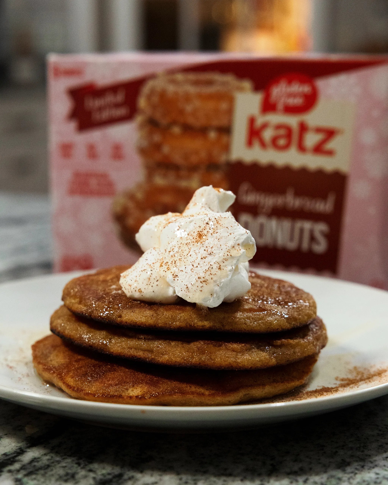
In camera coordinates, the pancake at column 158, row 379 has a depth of 34.9 cm.
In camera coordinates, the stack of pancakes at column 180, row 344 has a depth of 34.9 cm.
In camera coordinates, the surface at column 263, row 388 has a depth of 35.0 cm.
